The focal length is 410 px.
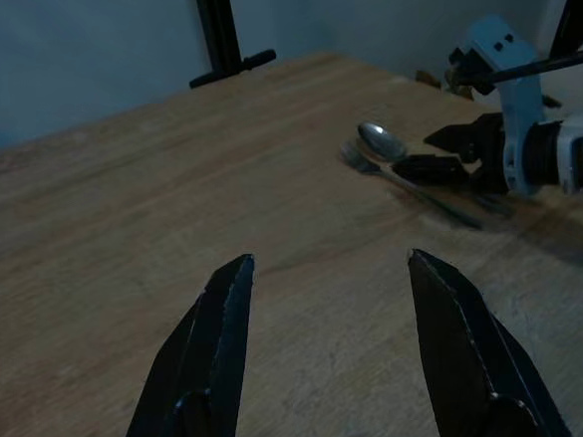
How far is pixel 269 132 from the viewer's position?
1.650 ft

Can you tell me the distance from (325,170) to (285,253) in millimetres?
127

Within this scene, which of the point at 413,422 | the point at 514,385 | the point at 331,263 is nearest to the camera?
the point at 514,385

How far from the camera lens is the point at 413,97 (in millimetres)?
543

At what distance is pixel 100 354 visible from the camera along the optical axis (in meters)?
0.274

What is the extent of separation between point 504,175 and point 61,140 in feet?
1.716

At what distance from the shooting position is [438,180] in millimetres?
375

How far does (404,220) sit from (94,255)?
0.894 feet

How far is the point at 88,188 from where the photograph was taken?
0.437 metres

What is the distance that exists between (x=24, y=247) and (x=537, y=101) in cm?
44.4

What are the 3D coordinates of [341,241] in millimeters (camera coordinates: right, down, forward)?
(42, 19, 338)

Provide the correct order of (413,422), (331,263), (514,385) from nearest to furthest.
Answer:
(514,385) < (413,422) < (331,263)

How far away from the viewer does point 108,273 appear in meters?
0.334

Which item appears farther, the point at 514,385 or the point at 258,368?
the point at 258,368

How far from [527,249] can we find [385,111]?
27.0 cm

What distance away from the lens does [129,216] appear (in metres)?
0.393

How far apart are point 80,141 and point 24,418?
14.77 inches

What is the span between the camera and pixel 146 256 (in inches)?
13.63

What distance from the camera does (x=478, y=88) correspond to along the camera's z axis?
29.4 cm

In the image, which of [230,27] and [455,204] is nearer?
[455,204]

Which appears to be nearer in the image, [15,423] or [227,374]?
[227,374]

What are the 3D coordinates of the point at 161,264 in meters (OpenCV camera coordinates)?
(-0.108, 0.038, 0.337)

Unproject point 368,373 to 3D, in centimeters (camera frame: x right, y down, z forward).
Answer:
(4.7, 9.4, 24.5)
